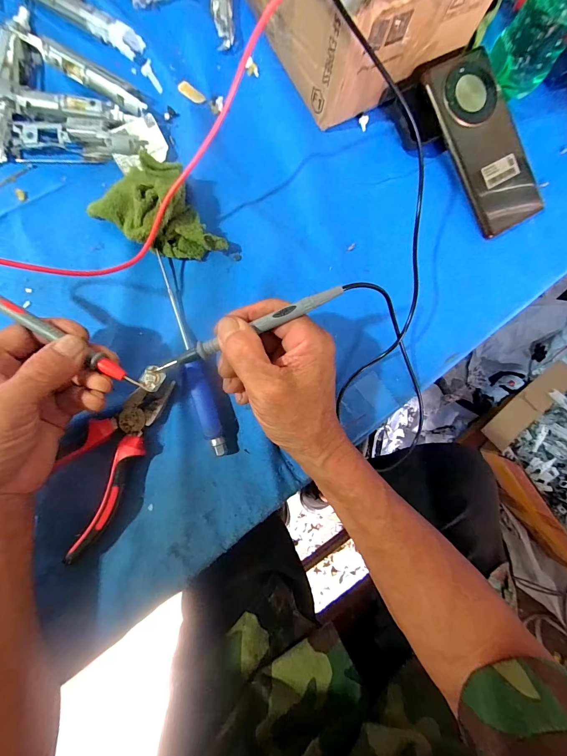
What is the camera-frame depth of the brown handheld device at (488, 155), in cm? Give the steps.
Opposite edges: (449, 57), (517, 225)
Actual size across the view ≈ 17.8 cm
Size in the image = √((517 - 449)² + (225 - 57)²) = 181 px
Focal length ≈ 330 px
Distance from the camera = focal length × actual size / size in the image = 330 × 17.8 / 181 = 32.5 cm
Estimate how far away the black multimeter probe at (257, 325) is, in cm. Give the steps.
Opposite edges: (156, 371), (344, 290)
Actual size across the view ≈ 14.8 cm
Size in the image = √((344 - 156)² + (371 - 290)²) = 205 px
Distance from the camera = focal length × actual size / size in the image = 330 × 14.8 / 205 = 23.8 cm
